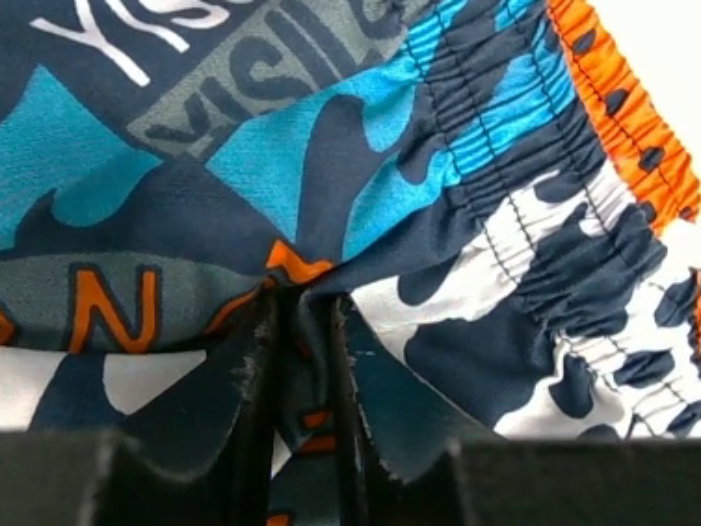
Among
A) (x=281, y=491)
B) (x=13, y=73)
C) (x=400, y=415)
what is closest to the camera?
(x=400, y=415)

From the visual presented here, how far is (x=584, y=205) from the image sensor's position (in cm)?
13.2

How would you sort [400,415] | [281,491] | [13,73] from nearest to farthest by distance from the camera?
1. [400,415]
2. [13,73]
3. [281,491]

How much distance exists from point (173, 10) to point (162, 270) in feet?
0.142

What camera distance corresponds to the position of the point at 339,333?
0.121 metres

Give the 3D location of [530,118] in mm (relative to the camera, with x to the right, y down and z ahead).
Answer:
(32, -26, 127)

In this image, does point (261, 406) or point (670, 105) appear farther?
point (670, 105)

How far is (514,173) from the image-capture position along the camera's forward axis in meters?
0.129

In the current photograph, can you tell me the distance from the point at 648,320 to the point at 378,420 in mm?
76

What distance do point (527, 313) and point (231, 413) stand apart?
0.069 m

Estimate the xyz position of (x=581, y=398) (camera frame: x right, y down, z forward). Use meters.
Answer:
(0.044, 0.026, 0.142)

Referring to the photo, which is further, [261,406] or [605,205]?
[605,205]

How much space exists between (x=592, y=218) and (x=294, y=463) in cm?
7.0

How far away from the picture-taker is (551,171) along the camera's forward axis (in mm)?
130

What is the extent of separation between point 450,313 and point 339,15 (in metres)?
0.057

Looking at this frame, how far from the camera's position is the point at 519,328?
138 millimetres

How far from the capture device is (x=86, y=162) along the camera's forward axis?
4.57 inches

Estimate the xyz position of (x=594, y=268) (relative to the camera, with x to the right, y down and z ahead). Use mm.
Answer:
(45, 1, 136)

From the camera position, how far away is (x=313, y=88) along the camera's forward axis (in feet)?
0.391

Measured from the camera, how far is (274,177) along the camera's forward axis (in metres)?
0.121

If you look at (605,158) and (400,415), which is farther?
(605,158)

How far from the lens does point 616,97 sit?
0.135 m

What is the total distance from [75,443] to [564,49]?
0.382 feet
